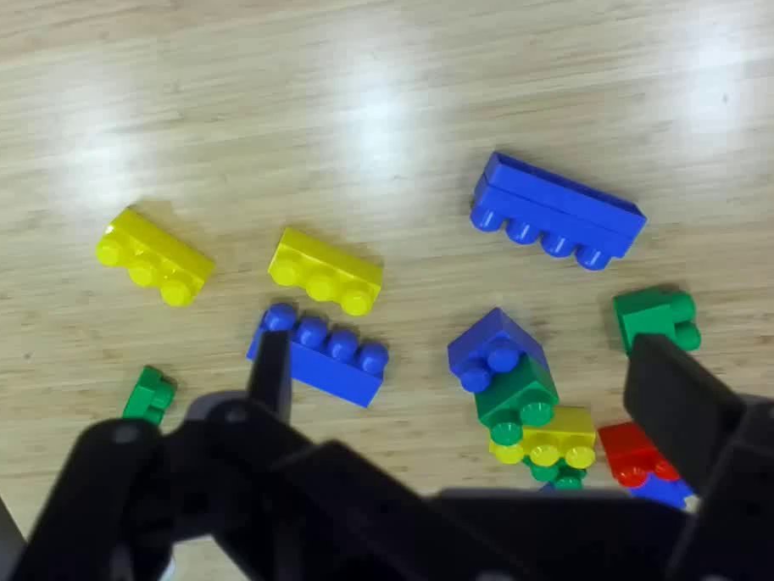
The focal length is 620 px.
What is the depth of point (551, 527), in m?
0.09
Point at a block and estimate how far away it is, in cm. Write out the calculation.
Pixel: (558, 212)
Opposite edges: (475, 185), (630, 245)
Span in pixels = sqrt((630 - 475)^2 + (245 - 185)^2) = 166 px
Physical span: about 13.6 cm
Distance from the camera = focal length * physical span / span in pixels = 620 * 13.6 / 166 = 50.8 cm
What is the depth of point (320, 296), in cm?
53.1
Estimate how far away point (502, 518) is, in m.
0.09
